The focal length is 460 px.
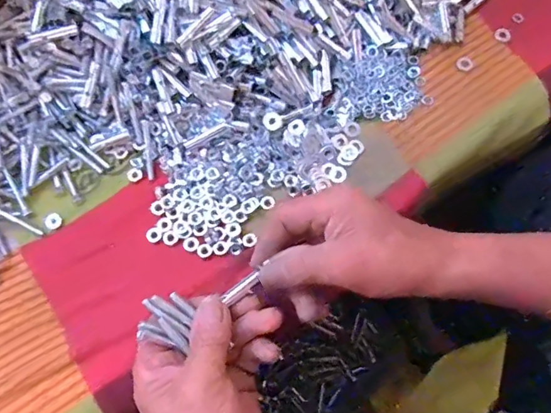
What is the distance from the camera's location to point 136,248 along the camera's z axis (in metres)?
0.429

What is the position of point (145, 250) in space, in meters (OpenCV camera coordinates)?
(-0.122, 0.041, 0.428)

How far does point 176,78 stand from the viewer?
43.7 cm

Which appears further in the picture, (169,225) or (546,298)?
(169,225)

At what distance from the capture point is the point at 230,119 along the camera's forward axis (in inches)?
17.55

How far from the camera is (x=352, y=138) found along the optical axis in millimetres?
464

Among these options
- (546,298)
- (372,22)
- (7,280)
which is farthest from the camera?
(372,22)

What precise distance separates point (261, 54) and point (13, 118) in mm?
252

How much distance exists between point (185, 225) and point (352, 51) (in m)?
0.249

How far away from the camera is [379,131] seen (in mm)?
474

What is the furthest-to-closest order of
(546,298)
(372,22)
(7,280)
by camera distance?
(372,22) → (7,280) → (546,298)

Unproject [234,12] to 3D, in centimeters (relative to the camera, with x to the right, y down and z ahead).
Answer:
(-3.9, -18.5, 43.6)

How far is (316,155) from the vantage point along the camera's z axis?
1.492 feet

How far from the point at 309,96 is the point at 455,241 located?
8.41 inches

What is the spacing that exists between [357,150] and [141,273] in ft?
0.783

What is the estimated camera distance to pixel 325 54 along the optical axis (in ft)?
1.547

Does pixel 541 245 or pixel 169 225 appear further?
pixel 169 225

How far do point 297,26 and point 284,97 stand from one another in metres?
0.072

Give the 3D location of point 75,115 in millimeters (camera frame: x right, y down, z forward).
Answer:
(-198, -90, 454)

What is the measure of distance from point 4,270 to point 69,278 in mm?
66

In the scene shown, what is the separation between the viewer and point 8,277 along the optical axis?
42.9cm

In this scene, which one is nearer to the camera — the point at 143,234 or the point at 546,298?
the point at 546,298

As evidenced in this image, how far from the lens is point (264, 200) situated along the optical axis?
0.440m
